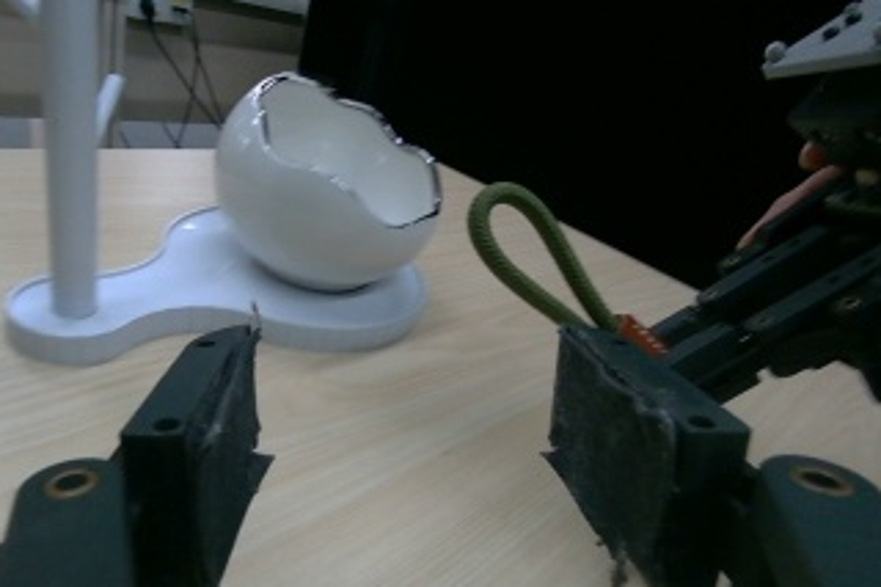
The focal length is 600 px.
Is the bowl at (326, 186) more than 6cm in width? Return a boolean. true
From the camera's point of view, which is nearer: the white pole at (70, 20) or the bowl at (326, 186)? the white pole
